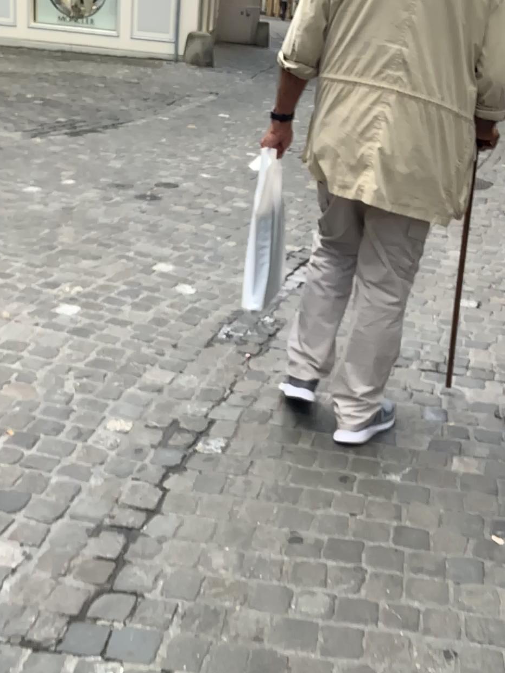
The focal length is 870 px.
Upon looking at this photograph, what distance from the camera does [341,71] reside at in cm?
220

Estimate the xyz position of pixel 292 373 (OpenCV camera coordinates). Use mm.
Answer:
(134, 119, 2859)

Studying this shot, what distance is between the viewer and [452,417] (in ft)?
9.16

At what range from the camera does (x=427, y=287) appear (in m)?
3.55

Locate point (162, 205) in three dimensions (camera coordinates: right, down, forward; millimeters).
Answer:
(-508, -741, 4919)

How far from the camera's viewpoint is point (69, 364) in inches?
117

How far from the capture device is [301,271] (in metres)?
2.70

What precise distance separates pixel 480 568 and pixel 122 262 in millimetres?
2425

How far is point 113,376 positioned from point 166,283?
977 millimetres

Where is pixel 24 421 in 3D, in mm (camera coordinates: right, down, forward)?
(-675, 252, 2592)

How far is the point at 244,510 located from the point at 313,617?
428 mm

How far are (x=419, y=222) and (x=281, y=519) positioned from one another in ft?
2.86

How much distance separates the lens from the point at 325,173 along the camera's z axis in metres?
2.30

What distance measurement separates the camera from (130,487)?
2.34 meters

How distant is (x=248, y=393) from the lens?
291 centimetres

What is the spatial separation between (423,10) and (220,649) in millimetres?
1546

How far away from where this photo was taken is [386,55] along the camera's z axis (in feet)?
7.00
